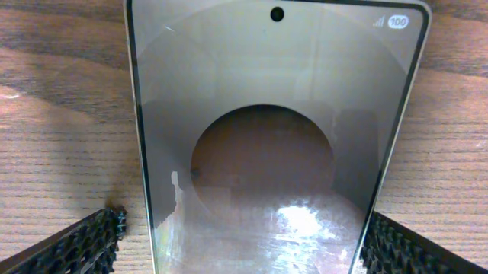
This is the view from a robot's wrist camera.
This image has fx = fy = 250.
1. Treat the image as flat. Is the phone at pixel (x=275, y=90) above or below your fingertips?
above
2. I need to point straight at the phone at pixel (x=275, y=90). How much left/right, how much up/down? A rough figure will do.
right: 9 millimeters / up: 54 millimeters
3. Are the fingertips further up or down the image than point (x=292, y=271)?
up
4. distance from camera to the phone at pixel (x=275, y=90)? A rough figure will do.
68 millimeters
